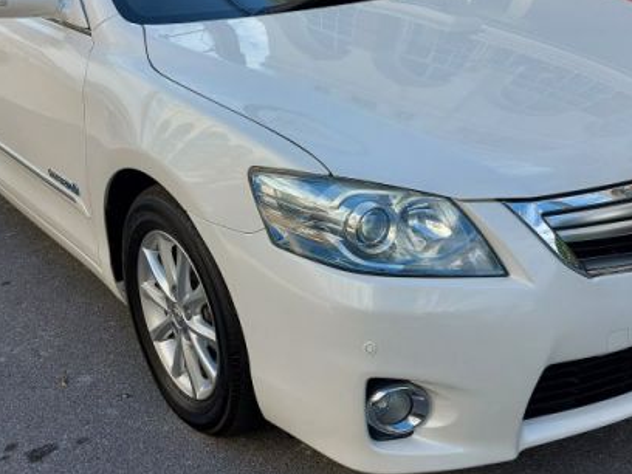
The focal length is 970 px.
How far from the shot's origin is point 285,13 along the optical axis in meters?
3.03

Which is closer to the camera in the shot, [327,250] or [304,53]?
[327,250]

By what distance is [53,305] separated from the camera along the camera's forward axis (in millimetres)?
3833

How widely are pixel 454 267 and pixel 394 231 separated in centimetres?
16

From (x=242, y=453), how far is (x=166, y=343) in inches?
15.9

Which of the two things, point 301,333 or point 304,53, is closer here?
point 301,333

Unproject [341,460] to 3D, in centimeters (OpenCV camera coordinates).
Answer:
(6, 53, 233)

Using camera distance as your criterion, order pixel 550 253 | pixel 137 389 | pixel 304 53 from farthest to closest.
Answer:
pixel 137 389 → pixel 304 53 → pixel 550 253

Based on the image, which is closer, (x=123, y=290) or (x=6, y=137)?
(x=123, y=290)

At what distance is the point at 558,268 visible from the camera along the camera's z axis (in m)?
2.14

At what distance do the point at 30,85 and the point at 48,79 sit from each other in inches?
7.1

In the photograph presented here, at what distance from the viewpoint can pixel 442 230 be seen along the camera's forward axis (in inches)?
85.2

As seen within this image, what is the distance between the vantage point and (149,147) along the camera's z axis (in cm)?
261

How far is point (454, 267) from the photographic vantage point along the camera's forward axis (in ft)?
7.03

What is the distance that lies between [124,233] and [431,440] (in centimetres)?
115

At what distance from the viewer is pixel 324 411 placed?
2291mm

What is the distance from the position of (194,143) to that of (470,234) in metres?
0.76

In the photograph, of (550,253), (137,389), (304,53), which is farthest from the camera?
(137,389)

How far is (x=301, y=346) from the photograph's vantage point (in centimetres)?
226

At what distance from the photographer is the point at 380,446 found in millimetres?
2273

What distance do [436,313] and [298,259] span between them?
1.10ft

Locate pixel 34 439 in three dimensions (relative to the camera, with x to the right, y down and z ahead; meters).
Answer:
(-0.85, 0.61, 3.00)

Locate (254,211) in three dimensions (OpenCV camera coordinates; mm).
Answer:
(-143, -61, 2282)
